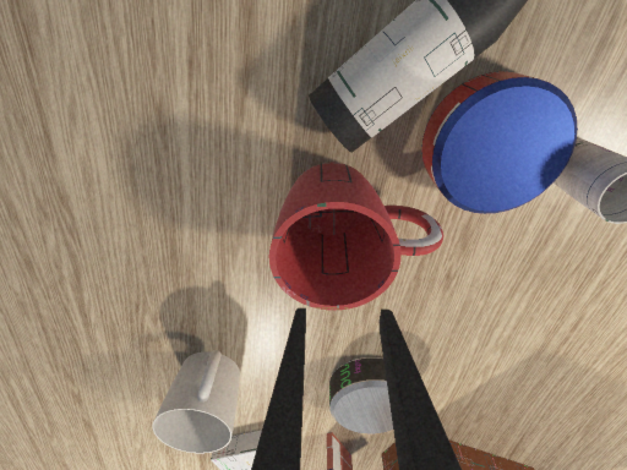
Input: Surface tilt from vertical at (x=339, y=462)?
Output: Around 0°.
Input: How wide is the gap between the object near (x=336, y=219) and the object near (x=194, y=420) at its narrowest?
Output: Around 13.4 centimetres.
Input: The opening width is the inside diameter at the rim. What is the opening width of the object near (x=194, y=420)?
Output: Around 6.8 centimetres.
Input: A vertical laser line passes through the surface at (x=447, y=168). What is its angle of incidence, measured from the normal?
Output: Around 1°.
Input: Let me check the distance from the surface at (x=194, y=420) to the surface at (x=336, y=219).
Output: Around 25.9 centimetres.
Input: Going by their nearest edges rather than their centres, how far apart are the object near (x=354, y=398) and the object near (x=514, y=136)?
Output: Around 18.3 centimetres.
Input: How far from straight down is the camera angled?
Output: Around 31°.
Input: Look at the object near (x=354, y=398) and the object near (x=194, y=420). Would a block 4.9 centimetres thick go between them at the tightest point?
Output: Yes.
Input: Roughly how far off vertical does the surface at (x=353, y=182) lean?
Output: Around 4°.
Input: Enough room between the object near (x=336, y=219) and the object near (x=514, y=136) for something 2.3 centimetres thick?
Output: No.
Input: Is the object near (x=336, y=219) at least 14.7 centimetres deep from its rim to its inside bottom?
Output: No.
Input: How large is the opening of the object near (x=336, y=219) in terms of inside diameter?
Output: Around 6.8 centimetres.
